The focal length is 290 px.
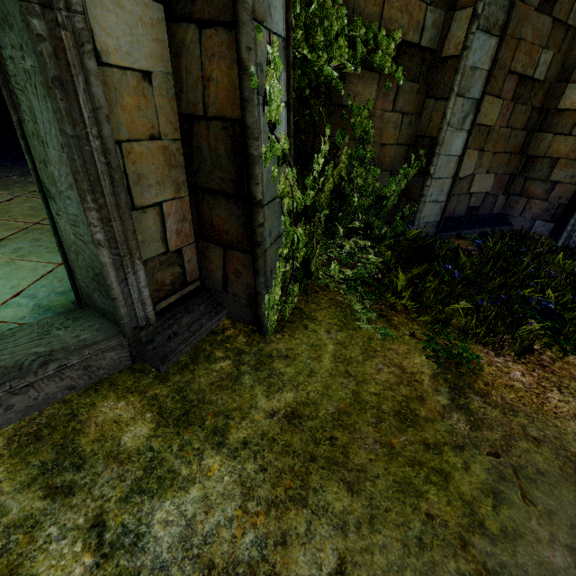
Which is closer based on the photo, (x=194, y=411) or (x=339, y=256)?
(x=194, y=411)

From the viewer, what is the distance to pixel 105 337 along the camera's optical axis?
2342 mm

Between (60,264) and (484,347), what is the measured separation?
5072 millimetres

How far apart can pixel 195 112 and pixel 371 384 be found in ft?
8.59

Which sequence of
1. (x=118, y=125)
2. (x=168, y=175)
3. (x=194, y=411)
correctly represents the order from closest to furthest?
(x=118, y=125) → (x=194, y=411) → (x=168, y=175)

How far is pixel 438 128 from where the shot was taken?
4.47 metres

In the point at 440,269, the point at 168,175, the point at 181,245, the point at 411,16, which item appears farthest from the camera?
the point at 411,16

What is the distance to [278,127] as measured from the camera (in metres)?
2.41

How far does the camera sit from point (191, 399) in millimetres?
2311

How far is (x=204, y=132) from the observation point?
2.27 m

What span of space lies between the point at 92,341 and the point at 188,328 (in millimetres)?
751

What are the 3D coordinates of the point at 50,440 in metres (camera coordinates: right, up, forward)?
(-1.60, -1.03, 1.94)

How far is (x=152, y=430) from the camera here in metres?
2.07

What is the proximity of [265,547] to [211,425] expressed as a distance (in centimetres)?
83

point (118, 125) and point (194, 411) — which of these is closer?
point (118, 125)

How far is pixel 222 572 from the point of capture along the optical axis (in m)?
1.48

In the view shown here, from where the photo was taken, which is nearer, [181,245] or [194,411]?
[194,411]

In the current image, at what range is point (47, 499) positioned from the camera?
5.50 feet

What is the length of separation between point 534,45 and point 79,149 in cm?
752

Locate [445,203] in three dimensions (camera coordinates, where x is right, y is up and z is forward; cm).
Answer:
(288, 154, 528)

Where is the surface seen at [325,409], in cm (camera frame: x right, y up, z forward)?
(30, -96, 228)

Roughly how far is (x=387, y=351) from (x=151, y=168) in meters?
2.61

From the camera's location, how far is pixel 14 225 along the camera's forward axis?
4410 millimetres
